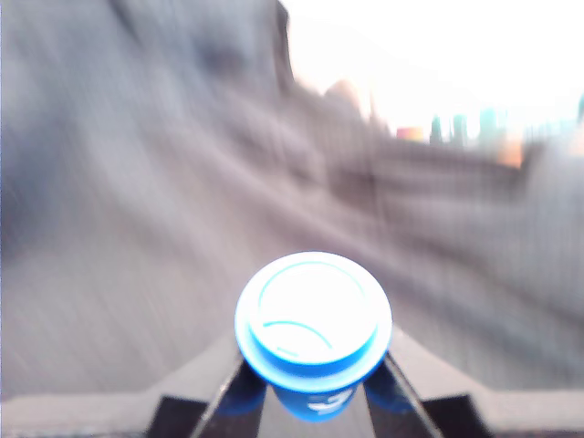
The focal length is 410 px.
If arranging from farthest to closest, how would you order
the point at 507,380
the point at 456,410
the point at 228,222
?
the point at 228,222
the point at 507,380
the point at 456,410

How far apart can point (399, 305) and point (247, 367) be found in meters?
0.20

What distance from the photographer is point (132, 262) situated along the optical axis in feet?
1.04

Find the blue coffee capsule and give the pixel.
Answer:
(312, 337)

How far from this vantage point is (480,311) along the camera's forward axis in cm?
26.9

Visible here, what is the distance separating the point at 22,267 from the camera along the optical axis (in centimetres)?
28.5

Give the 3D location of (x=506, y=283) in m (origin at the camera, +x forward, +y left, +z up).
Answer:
(0.284, -0.145, -0.045)

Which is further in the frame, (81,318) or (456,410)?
(81,318)

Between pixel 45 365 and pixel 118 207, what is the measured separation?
12.0cm

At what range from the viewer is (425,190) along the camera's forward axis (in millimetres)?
346

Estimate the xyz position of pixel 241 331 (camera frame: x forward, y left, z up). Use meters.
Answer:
(0.089, 0.011, -0.024)

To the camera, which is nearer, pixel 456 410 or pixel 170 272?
pixel 456 410

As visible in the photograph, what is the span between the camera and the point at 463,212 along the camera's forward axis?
0.33 metres

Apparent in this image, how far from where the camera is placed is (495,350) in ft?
0.82

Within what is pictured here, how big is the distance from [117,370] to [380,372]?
211 millimetres

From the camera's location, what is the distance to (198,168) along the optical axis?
348mm

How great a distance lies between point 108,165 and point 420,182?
25.6 centimetres

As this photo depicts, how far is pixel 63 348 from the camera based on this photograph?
0.26m
